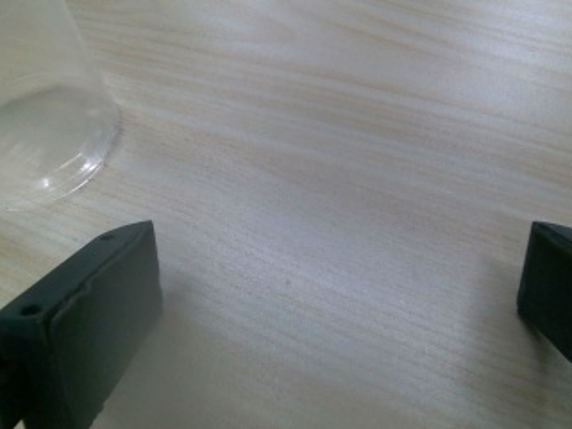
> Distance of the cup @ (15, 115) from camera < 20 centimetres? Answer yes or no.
Yes.
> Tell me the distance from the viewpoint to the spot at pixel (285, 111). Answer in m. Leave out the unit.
0.134
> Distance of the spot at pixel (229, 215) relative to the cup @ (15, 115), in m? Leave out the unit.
0.071
